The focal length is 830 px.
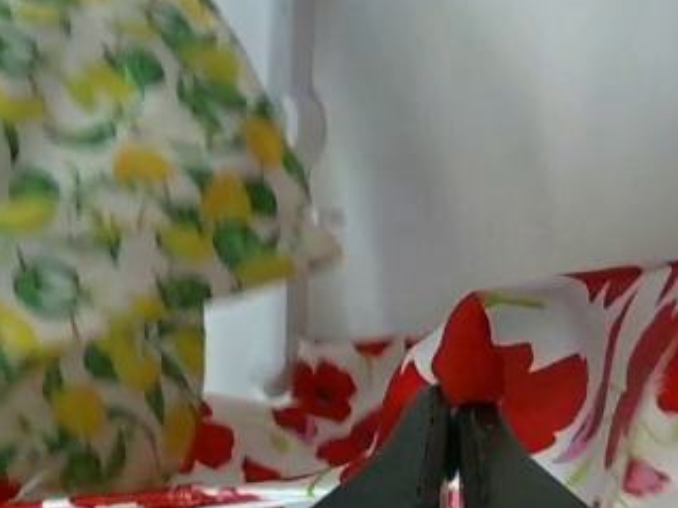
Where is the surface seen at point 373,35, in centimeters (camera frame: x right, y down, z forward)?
(2.2, -14.7, 57.2)

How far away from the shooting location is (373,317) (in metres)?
0.542

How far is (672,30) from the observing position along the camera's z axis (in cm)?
43.8

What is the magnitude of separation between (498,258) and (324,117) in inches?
6.85

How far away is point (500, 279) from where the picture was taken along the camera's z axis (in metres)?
0.488

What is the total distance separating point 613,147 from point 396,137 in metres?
0.149

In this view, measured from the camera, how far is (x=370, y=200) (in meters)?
0.557

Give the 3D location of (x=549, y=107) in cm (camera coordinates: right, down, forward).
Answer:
(11.9, -8.7, 48.1)

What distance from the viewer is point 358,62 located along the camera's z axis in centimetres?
57.8

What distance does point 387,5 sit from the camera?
56.6 centimetres

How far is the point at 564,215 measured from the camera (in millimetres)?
466

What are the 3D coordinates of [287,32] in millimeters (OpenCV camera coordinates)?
(-35, -154, 601)

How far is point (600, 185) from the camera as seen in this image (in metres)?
0.455

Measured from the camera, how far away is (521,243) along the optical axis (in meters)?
0.481

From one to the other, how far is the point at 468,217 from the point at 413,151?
6.2 centimetres
